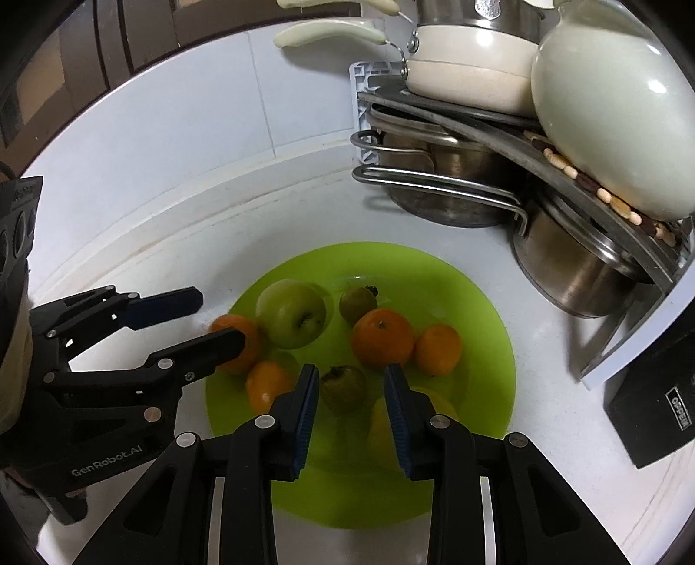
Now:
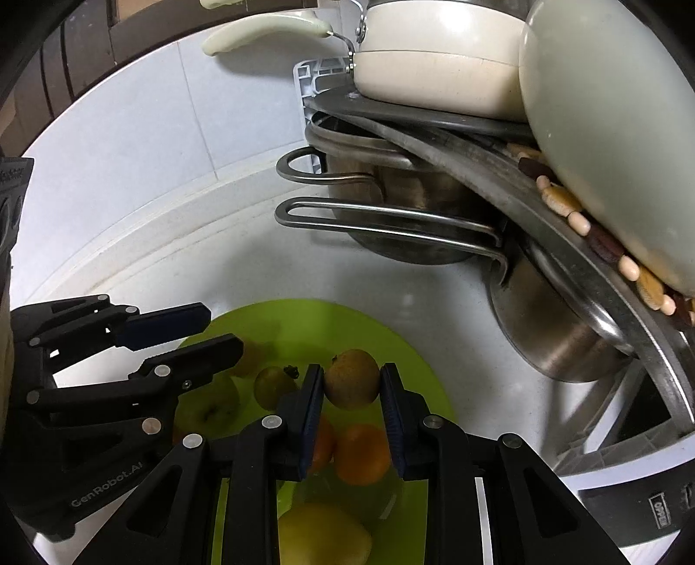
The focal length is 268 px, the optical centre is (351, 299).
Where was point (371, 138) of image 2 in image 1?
[423, 123]
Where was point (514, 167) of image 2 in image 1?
[528, 144]
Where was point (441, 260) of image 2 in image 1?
[474, 223]
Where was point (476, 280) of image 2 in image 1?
[502, 240]
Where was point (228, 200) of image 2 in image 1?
[284, 175]
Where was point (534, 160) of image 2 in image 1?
[541, 140]
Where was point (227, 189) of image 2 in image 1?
[284, 164]
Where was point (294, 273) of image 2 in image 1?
[354, 230]
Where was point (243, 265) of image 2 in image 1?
[306, 225]
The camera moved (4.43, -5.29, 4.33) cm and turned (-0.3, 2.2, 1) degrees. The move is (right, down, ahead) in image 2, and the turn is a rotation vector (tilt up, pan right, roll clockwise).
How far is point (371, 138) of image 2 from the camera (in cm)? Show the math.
Match in image 1: (423, 123)
Lens distortion: too large to triangulate
Depth: about 15.2 cm
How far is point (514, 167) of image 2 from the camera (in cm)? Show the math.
Match in image 1: (528, 144)
Lens distortion: too large to triangulate
Depth: about 9.9 cm
